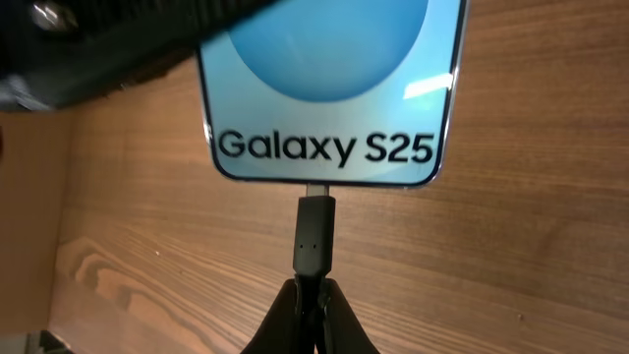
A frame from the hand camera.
(1) In the actual world, the point at (621, 82) is how far from the point at (251, 265) in inches? Just the number.
Solution: 15.5
(2) Looking at this photo, what's the depth of the point at (265, 152) in inches? Just the number.
Solution: 3.6
(3) How far is the point at (321, 128) from where the picture was taken in inches? Just the number.
Solution: 3.5
(4) So how far away from us is the point at (208, 225) in this picture in inches? Just the number.
Solution: 17.9
(5) How much is the distance from the point at (265, 152) to the point at (321, 128) in inches? Just the number.
Solution: 0.7
(6) is the point at (621, 82) more distant from the lens than the point at (250, 34)
Solution: yes
(7) Between the point at (208, 225) and the point at (33, 239), how far is it in inches? Just the number.
Solution: 21.3
(8) what depth is the point at (251, 265) at
I need it in inches. Just the number.
Solution: 16.0
